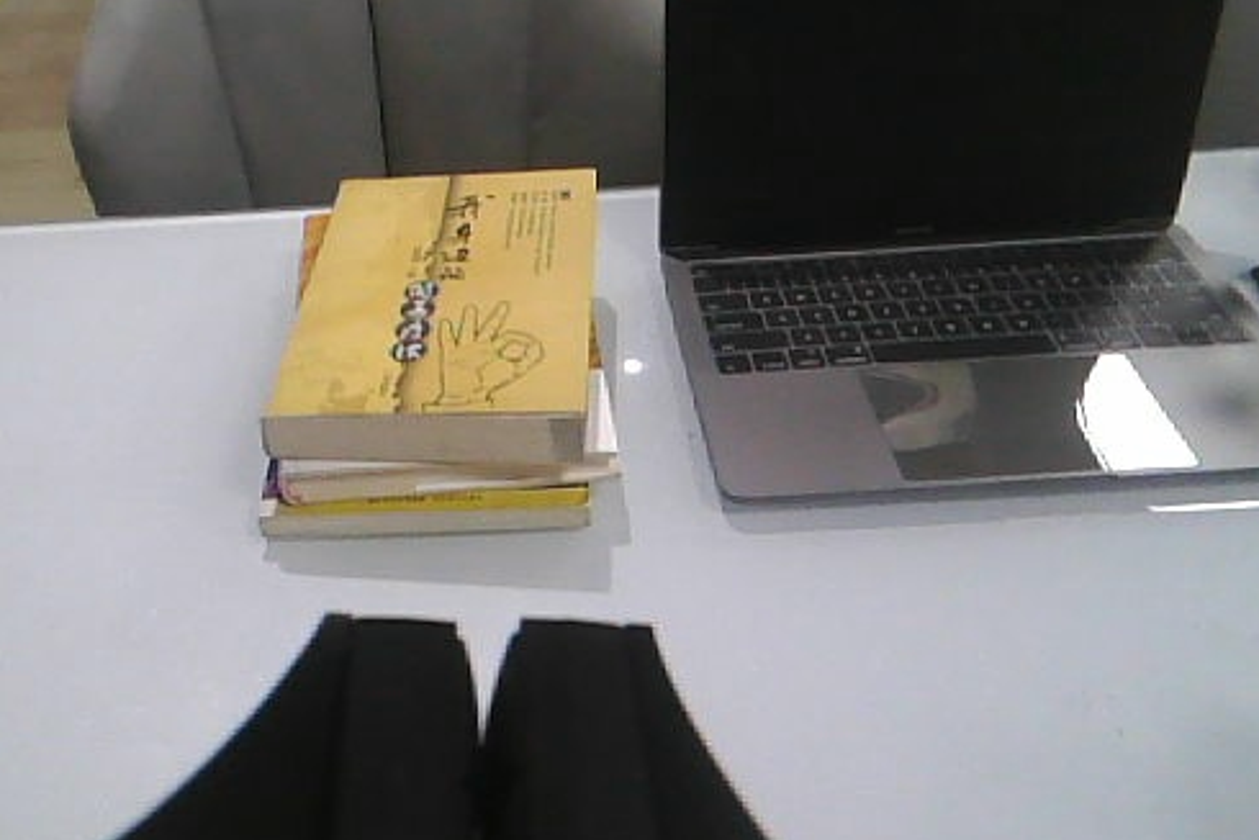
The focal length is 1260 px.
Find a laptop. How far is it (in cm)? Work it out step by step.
Location: (939, 286)
Edge pixels: (663, 188), (1186, 159)
Span in the image = √((1186 - 663)² + (188 - 159)²) = 524 px
Physical span ≈ 29.7 cm
Distance from the camera = focal length · physical span / span in the image = 1260 · 29.7 / 524 = 71.4 cm
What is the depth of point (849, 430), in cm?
61.4
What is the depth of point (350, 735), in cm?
9.5
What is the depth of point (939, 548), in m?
0.56
